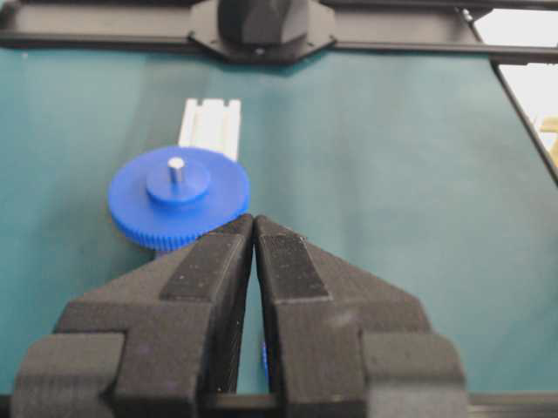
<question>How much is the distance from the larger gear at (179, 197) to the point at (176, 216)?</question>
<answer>17 mm</answer>
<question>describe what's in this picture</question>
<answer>A dark two-fingered gripper hovers over a teal surface with a blue toothed wheel around a metal peg, a slotted white piece behind it, and a dark frame along the far edge.</answer>
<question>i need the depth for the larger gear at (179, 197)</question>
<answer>470 mm</answer>
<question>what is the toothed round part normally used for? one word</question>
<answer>Transmission</answer>
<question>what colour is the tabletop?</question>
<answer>The tabletop is teal.</answer>
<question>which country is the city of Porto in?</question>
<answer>Portugal</answer>
